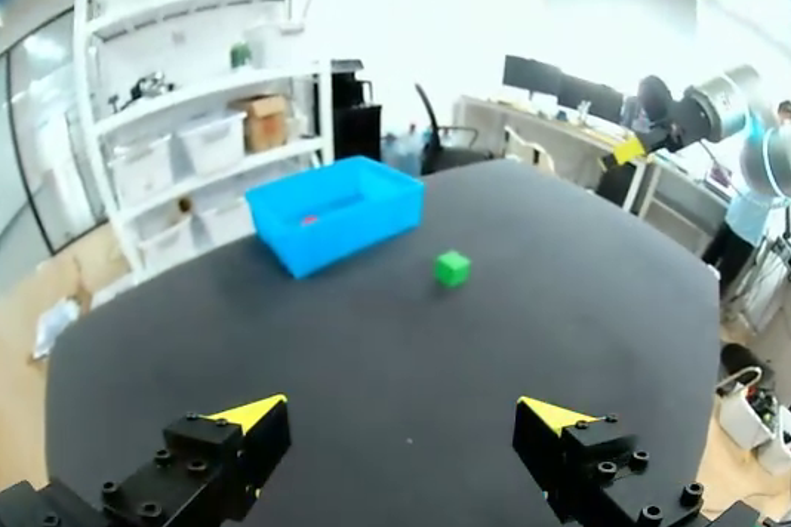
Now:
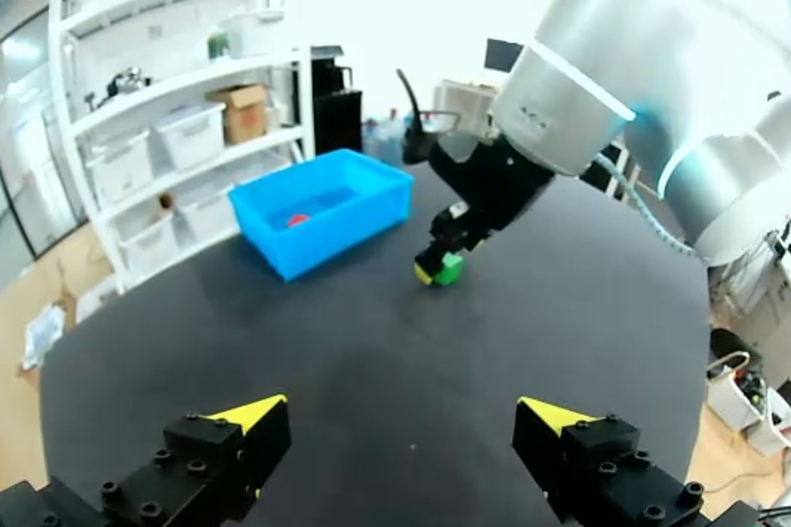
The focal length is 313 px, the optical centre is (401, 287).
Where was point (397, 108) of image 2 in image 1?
[416, 123]
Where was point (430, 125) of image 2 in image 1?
[448, 140]
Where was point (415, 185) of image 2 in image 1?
[427, 192]
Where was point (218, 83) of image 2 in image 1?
[240, 92]
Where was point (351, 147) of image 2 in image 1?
[367, 155]
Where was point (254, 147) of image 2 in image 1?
[273, 156]
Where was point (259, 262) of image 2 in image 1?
[272, 261]
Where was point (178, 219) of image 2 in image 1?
[196, 224]
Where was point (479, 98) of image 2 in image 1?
[497, 114]
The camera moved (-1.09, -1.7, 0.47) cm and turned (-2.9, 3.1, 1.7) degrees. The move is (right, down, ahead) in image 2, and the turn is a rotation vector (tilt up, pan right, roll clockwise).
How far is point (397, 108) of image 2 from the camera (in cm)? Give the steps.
Same point in image 1: (416, 123)
Lens distortion: too large to triangulate
Depth by eye ≈ 225.0 cm
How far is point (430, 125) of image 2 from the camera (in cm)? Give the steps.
Same point in image 1: (448, 140)
Lens distortion: too large to triangulate
Depth by eye ≈ 211.7 cm
